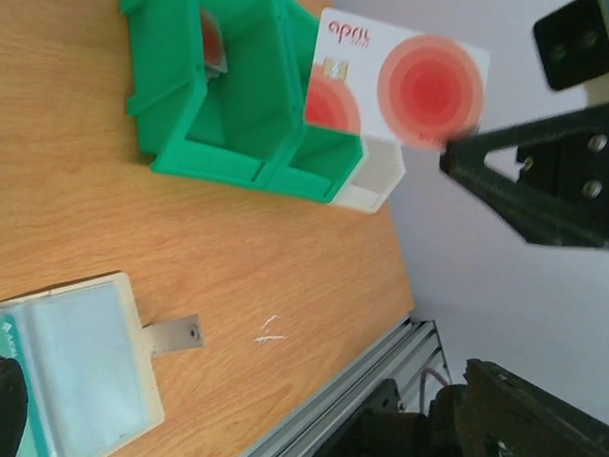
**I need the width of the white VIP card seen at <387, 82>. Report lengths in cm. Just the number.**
5.1

